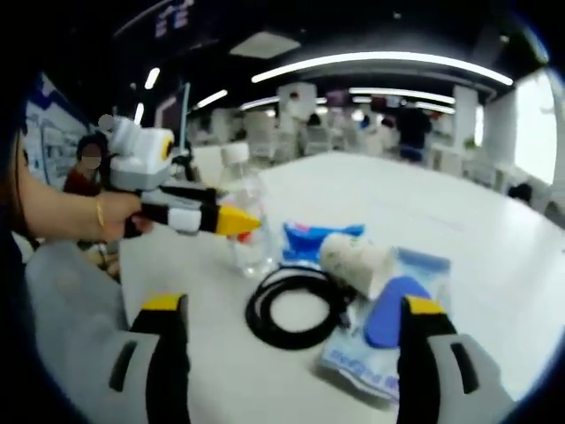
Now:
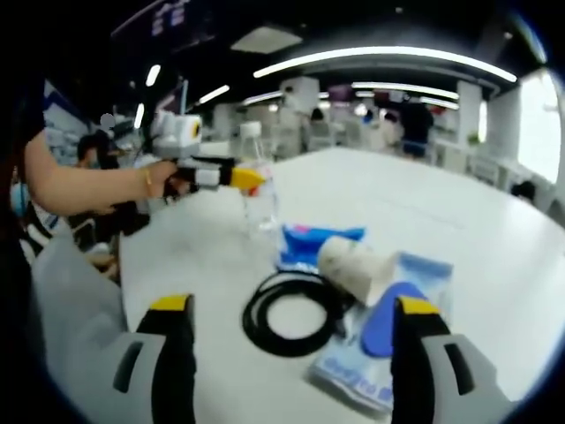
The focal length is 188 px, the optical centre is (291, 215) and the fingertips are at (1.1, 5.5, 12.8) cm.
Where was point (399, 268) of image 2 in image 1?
[398, 262]
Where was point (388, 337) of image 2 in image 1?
[395, 334]
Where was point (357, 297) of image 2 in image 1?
[358, 290]
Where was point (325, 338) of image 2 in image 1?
[329, 330]
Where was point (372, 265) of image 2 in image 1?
[373, 257]
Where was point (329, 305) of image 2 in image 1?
[332, 299]
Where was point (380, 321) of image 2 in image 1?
[384, 314]
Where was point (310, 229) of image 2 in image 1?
[310, 227]
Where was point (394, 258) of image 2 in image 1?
[393, 253]
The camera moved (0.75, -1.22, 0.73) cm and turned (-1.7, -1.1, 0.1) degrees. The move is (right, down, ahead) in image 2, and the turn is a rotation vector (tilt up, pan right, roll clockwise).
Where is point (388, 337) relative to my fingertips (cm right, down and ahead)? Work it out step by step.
Match in image 1: (395, 334)
Lens distortion: too large to triangulate
Depth by eye ≈ 14.4 cm
Right of the camera ≈ 10.1 cm
Down from the camera ≈ 12.7 cm
From the fingertips = (right, down, depth) - fingertips = (10.1, 12.7, 14.4) - (1.1, 5.5, 12.8) = (9.0, 7.2, 1.6) cm
If I closed now, would that point be between the fingertips? no
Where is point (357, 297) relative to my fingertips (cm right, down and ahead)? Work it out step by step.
Match in image 1: (358, 290)
Lens distortion: too large to triangulate
Depth by eye ≈ 17.9 cm
Right of the camera ≈ 7.1 cm
Down from the camera ≈ 8.8 cm
From the fingertips = (right, down, depth) - fingertips = (7.1, 8.8, 17.9) - (1.1, 5.5, 12.8) = (6.0, 3.3, 5.1) cm
If I closed now, would that point be between the fingertips? no
